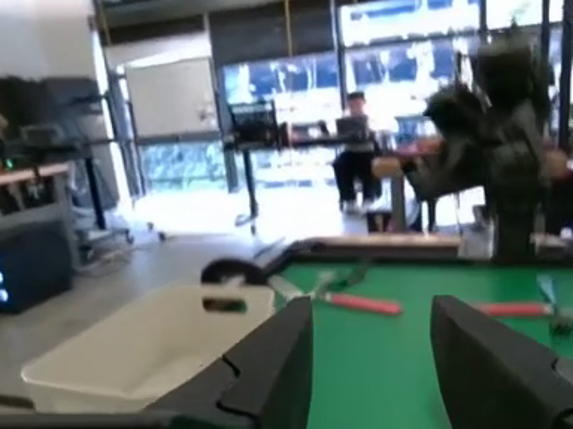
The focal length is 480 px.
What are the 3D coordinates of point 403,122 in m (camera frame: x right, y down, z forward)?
(1.130, -0.878, 4.601)

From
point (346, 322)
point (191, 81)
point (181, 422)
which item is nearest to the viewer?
point (181, 422)

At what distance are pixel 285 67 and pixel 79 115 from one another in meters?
2.11

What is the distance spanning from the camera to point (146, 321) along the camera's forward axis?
50.8 cm

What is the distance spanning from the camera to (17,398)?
2.19 metres

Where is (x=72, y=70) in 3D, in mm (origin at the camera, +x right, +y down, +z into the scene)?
(-2118, -1429, 5046)

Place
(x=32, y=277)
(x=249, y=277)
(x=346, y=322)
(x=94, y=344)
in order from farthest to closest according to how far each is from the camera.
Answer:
1. (x=32, y=277)
2. (x=249, y=277)
3. (x=346, y=322)
4. (x=94, y=344)

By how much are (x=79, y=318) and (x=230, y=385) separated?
3.29 metres

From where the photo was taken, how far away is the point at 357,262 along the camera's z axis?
779mm

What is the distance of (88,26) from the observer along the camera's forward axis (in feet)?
17.16

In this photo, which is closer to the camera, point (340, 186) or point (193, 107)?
point (340, 186)

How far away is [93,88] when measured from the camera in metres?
5.18

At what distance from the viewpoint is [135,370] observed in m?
0.49

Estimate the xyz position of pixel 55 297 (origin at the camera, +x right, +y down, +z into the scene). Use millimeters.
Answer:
(-1608, 585, 3500)

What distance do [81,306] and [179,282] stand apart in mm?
641

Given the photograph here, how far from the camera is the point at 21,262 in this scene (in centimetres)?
329.7

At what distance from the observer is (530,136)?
0.48 m

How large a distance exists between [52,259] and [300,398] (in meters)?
3.80

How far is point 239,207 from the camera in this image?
524.0 cm

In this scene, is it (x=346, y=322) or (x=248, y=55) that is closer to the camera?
(x=346, y=322)

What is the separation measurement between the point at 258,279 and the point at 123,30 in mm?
5264

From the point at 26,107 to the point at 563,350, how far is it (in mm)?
5009

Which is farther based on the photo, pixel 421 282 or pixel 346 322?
pixel 421 282
